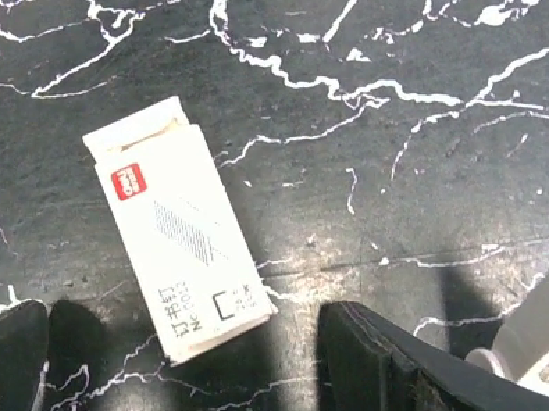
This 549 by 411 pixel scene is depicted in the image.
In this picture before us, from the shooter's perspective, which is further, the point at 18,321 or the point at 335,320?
the point at 335,320

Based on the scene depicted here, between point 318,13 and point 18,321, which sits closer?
point 18,321

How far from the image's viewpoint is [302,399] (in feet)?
0.492

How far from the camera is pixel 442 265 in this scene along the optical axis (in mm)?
159

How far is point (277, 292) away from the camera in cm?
15.5

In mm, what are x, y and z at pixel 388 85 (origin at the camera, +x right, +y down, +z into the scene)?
(33, -35, 167)

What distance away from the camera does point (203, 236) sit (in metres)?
0.138

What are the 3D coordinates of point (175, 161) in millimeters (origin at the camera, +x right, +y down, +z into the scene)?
(-26, -11, 142)

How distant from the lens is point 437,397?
0.083 m

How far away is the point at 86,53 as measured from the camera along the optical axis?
0.540 feet

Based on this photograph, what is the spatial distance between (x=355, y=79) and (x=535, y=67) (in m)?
0.053

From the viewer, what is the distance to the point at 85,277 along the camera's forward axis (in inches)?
6.01

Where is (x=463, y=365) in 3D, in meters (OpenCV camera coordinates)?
(0.033, 0.029, 0.099)

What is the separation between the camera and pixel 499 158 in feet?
0.542

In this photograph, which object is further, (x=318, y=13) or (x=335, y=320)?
(x=318, y=13)

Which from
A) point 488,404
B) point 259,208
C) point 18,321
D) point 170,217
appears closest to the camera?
point 488,404

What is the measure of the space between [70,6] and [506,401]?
0.158 meters

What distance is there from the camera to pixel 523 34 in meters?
0.172

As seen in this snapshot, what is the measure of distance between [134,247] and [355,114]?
7.5 centimetres

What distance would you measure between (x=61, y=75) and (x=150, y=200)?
0.056 m

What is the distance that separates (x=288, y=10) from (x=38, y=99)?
0.080 m

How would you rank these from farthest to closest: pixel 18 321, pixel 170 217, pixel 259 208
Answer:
1. pixel 259 208
2. pixel 170 217
3. pixel 18 321

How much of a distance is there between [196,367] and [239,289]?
3.1 cm
